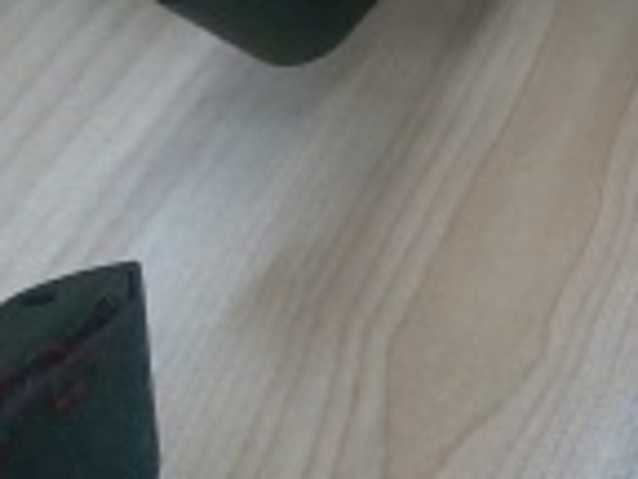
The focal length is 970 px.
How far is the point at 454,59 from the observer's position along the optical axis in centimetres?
18.5

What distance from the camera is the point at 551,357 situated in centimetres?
14.8

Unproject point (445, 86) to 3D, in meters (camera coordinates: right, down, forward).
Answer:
(0.024, -0.029, 0.181)

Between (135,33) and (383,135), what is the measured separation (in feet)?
0.17

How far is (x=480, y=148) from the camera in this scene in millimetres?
172

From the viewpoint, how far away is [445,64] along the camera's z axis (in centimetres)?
18.4

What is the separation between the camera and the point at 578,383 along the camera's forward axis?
0.479ft

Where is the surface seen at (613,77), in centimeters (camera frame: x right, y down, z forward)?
(5.8, -3.2, 18.3)

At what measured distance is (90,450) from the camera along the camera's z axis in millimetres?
83

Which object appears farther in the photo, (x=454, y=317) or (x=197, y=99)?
(x=197, y=99)

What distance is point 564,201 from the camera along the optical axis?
166 mm

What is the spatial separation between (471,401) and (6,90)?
9.8 cm

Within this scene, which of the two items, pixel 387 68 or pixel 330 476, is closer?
pixel 330 476

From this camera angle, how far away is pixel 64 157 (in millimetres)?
170

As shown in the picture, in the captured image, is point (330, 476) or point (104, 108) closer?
point (330, 476)

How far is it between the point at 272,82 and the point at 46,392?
11.2 cm

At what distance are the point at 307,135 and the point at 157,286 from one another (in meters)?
0.04

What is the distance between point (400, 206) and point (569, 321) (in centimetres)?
3.5

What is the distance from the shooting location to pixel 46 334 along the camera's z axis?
8.2 cm

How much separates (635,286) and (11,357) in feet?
0.36

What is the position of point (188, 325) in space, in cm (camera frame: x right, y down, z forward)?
(-1.9, 1.3, 15.2)
